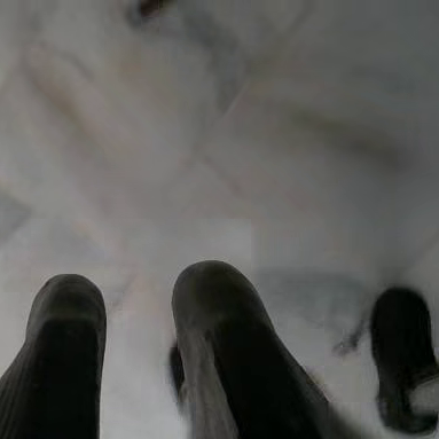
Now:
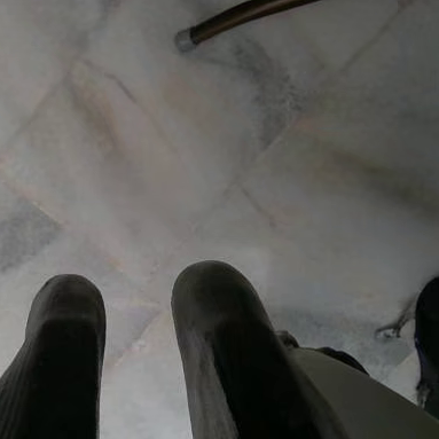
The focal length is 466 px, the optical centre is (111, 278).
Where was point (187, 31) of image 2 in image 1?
[137, 5]
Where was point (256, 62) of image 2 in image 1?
[206, 30]
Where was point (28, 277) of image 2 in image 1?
[3, 262]
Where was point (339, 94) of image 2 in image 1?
[290, 55]
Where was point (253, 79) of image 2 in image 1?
[206, 47]
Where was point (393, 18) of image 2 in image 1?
out of view
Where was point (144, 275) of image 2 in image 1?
[117, 249]
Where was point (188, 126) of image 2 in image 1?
[146, 99]
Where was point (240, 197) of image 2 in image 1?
[203, 164]
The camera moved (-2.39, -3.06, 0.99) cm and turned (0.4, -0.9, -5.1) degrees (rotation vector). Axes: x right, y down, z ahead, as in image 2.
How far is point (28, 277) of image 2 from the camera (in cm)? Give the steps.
In image 1: (3, 262)
Lens distortion: small
With the camera's turn undone = (3, 262) rotated by (-0.4, 0.9, 5.1) degrees = (12, 256)
Disparity in y = 256 - 277 = -21 px
Pixels from centre = 256 - 278 = -22 px
Depth = (focal length * move down - pixels from centre * move ahead) / disparity = (466 * (-3.06) - (-22) * 0.99) / (-21) = (-1425.96 - (-21.78)) / (-21) = -1404.18 / (-21) = 66.9 cm
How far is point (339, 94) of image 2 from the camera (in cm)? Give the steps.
In image 1: (290, 55)
Lens distortion: small
With the camera's turn undone = (290, 55) rotated by (-0.4, 0.9, 5.1) degrees = (317, 75)
Disparity in x = 317 - 339 = -22 px
Pixels from centre = 317 - 111 = 206 px
Depth = (focal length * move right - pixels from centre * move ahead) / disparity = (466 * (-2.39) - 206 * 0.99) / (-22) = (-1113.74 - 203.94) / (-22) = -1317.68 / (-22) = 59.9 cm
